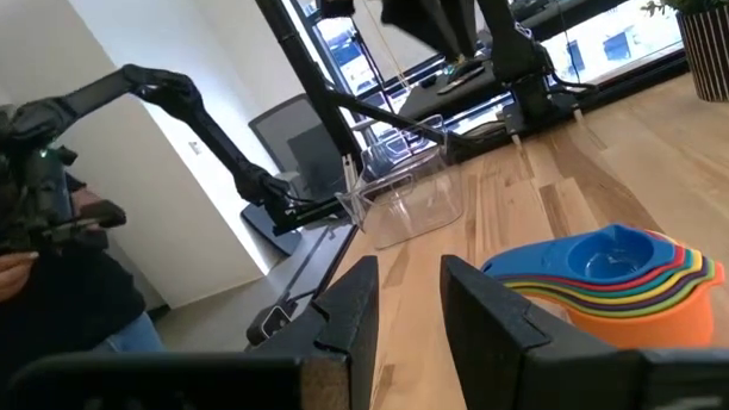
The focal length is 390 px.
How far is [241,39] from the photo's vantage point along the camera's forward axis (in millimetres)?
3353

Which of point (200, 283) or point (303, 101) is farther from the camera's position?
point (200, 283)

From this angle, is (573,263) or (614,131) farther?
(614,131)

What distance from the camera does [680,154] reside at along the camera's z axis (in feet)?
1.370

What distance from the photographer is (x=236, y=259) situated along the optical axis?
129.71 inches

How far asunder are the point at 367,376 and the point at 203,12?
12.725 feet

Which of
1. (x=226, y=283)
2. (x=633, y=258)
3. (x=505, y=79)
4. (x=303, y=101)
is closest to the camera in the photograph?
(x=633, y=258)

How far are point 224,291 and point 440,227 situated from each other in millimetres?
3333

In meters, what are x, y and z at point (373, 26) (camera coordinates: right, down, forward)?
(0.081, -1.546, 3.354)

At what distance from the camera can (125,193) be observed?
10.501ft

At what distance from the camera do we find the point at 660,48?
2.244 ft

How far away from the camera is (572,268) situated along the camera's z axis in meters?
0.248

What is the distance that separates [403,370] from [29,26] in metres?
3.624

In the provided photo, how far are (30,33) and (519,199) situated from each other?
141.17 inches

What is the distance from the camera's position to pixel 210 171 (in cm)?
316.1

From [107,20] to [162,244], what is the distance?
1.747m

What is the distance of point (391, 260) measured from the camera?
1.789ft

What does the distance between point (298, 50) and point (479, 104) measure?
554mm

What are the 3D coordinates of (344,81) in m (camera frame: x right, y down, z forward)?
(-0.180, -1.155, 3.638)

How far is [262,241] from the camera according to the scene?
3.406 m

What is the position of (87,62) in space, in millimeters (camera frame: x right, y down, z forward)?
(-1958, -1007, 2785)

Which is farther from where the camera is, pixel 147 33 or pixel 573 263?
pixel 147 33

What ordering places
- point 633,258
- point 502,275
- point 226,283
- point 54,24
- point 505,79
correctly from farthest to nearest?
point 226,283 → point 54,24 → point 505,79 → point 502,275 → point 633,258
